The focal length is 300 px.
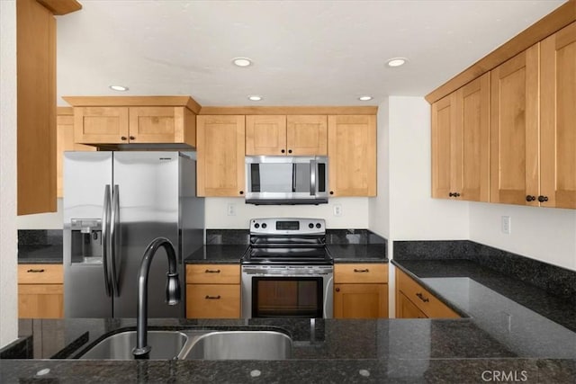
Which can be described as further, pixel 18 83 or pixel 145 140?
pixel 145 140

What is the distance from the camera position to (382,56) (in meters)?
1.78

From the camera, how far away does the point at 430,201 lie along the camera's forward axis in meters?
2.57

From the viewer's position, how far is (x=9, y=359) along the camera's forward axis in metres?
0.90

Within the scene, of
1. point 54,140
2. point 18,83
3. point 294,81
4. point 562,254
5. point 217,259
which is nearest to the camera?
point 18,83

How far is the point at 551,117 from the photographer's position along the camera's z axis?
1361 millimetres

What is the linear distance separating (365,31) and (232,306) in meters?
2.23

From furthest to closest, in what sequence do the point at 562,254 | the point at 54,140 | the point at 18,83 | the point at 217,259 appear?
1. the point at 217,259
2. the point at 562,254
3. the point at 54,140
4. the point at 18,83

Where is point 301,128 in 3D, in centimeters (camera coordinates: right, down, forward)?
(14, -62, 288)

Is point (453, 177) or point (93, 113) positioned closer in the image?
point (453, 177)

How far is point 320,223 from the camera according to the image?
3.03 m

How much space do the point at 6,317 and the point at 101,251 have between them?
5.40ft

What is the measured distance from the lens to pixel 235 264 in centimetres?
255

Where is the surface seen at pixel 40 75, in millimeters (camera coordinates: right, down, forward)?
(-958, -454, 1155)

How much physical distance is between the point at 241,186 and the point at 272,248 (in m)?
0.69

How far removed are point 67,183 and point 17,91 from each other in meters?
1.55

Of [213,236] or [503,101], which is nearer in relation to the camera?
[503,101]

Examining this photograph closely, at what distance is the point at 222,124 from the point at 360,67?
4.84 feet

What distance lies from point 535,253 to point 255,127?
2.36 metres

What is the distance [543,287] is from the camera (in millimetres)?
1757

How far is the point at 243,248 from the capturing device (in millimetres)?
3033

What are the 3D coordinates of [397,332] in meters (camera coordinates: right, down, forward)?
(0.41, 0.53, 1.11)

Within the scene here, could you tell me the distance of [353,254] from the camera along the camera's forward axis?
2.70 m
